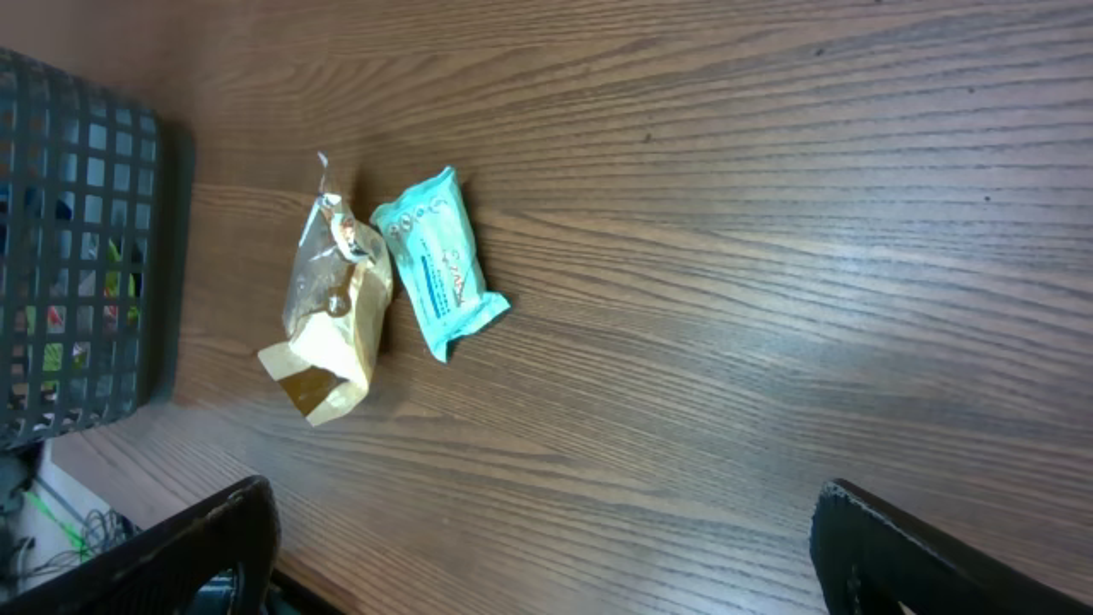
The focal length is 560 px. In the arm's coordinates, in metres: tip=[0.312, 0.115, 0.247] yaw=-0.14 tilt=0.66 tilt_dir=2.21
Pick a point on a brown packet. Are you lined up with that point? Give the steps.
Brown packet: pixel (320, 364)
Spot straight below the gripper: (757, 375)
Offset right in the picture ~ -0.301 m
Offset up in the picture ~ -0.003 m
Picture right, in the arm's axes = (cos(yaw), sin(yaw)) = (cos(-0.14), sin(-0.14)) = (0.990, -0.140)
Picture up, in the arm's axes = (-sin(yaw), cos(yaw)) = (0.140, 0.990)
Move = offset right * picture right + offset up * picture up = -0.301 * (0.990, -0.140) + (-0.003) * (0.140, 0.990) = (-0.298, 0.039) m
Target = tip + move = (0.312, 0.115) + (-0.298, 0.039) = (0.014, 0.154) m
Length of the move = sqrt((-0.298)**2 + 0.039**2) = 0.301 m
Lined up (within 0.02 m)? 0.301 >= 0.02, so no
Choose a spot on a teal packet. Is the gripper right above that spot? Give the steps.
Teal packet: pixel (422, 222)
Spot straight below the gripper: (757, 375)
Offset right in the picture ~ -0.228 m
Offset up in the picture ~ 0.102 m
Picture right, in the arm's axes = (cos(yaw), sin(yaw)) = (cos(-0.14), sin(-0.14)) = (0.990, -0.140)
Picture up, in the arm's axes = (-sin(yaw), cos(yaw)) = (0.140, 0.990)
Move = offset right * picture right + offset up * picture up = -0.228 * (0.990, -0.140) + 0.102 * (0.140, 0.990) = (-0.211, 0.133) m
Target = tip + move = (0.312, 0.115) + (-0.211, 0.133) = (0.101, 0.248) m
Length of the move = sqrt((-0.211)**2 + 0.133**2) = 0.249 m
Lined up (within 0.02 m)? 0.249 >= 0.02, so no
